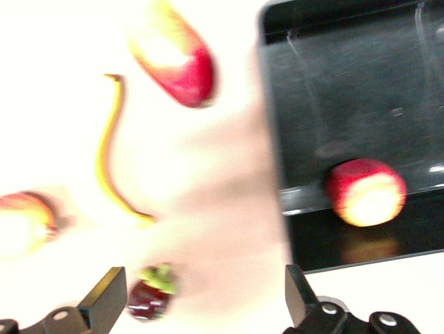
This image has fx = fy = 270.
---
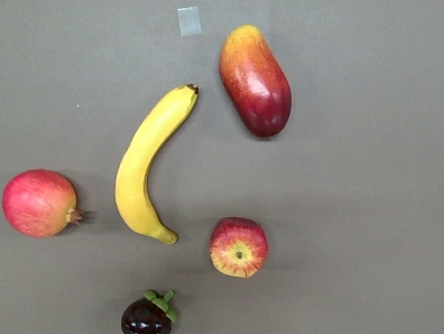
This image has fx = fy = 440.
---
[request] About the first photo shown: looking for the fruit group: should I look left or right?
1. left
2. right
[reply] 1
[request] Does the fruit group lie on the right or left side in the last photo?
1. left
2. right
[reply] 1
